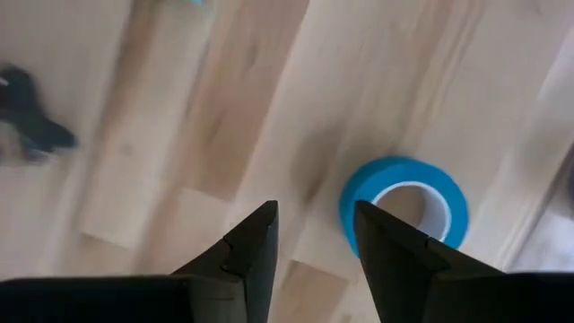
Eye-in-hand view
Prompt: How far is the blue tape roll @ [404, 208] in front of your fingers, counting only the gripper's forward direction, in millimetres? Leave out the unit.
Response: 55

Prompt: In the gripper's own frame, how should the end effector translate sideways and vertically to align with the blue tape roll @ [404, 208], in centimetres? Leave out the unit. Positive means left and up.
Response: -5.5, -2.9

